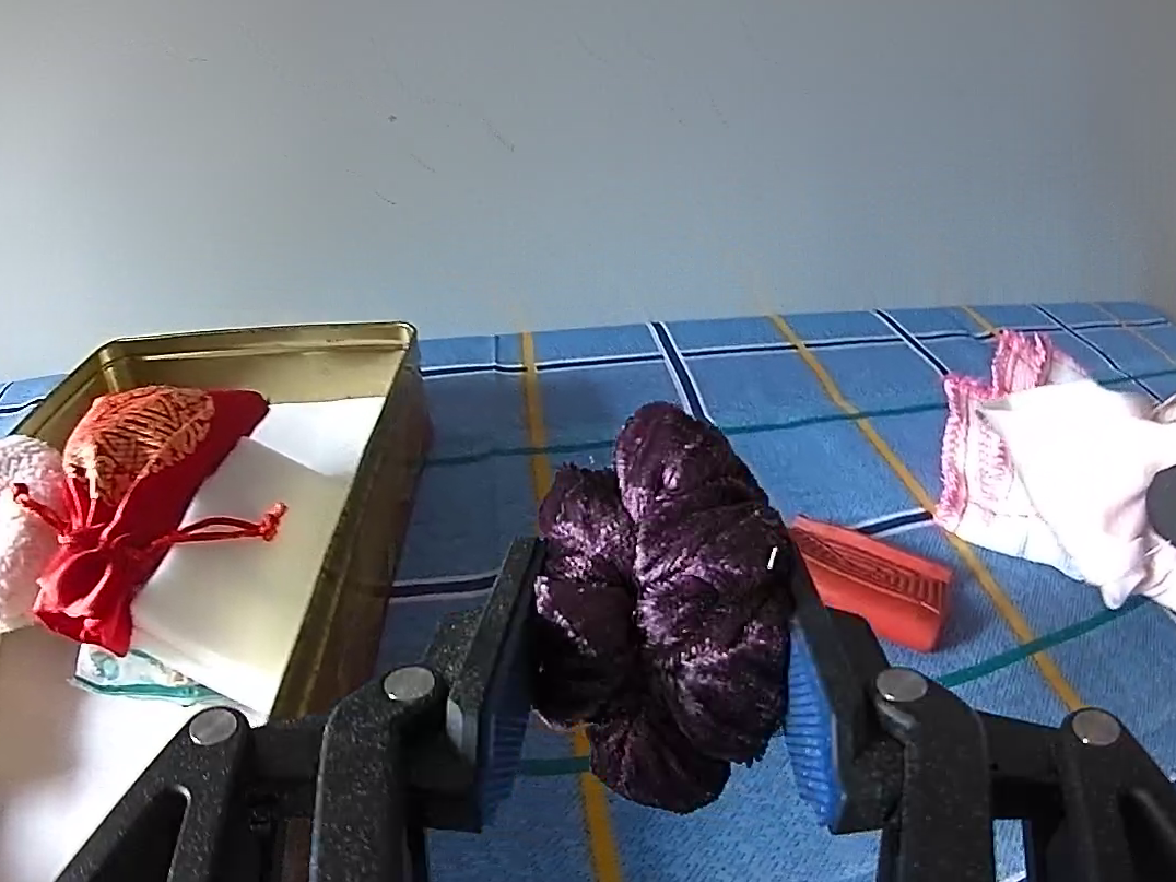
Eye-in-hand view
<question>If this photo were flipped upside down, would the purple scrunchie appear above the red pouch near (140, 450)?
1) no 2) yes</question>
<answer>2) yes</answer>
<question>If someone meant to list the red pouch and the purple scrunchie from right to left but mistakenly went left to right, which would they name first, the red pouch or the purple scrunchie?
1) the red pouch 2) the purple scrunchie</question>
<answer>1) the red pouch</answer>
<question>Which side of the purple scrunchie would I tap, right or left as seen in the image, to move it farther from the red pouch?
1) right 2) left</question>
<answer>2) left</answer>
<question>If a waterline drawn on the image rose steadily from its bottom edge, which of the red pouch or the purple scrunchie would it reach last?
1) the purple scrunchie 2) the red pouch</question>
<answer>2) the red pouch</answer>
<question>Is the claim 'the purple scrunchie is nearer the camera than the red pouch' true?
1) no 2) yes</question>
<answer>2) yes</answer>
